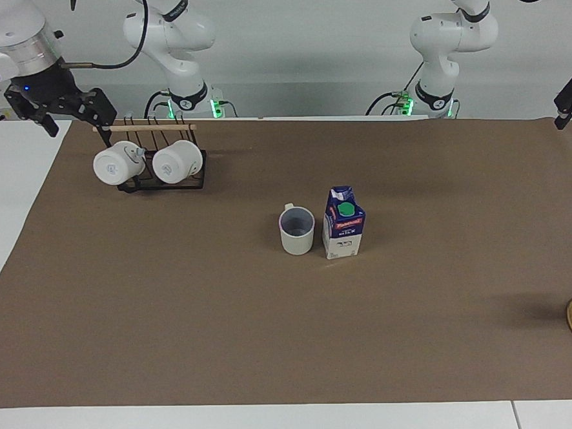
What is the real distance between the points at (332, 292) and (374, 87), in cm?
129.8
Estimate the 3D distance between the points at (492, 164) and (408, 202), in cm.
28.9
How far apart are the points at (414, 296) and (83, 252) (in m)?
0.802
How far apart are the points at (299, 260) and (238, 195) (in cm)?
25.7
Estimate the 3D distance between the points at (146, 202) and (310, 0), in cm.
103.4
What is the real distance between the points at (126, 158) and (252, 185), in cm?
32.1
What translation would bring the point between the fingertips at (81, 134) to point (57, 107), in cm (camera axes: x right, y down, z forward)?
1.3, -2.8, -8.4
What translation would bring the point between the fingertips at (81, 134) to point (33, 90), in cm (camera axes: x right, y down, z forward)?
1.5, -4.0, -13.8
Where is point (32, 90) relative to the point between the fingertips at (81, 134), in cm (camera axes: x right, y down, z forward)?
1.4, -4.0, -13.8
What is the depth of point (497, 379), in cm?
81.2
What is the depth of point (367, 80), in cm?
190.6
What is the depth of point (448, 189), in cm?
109.5
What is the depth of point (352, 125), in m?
1.241
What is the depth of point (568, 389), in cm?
80.6
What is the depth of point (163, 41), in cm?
109.6
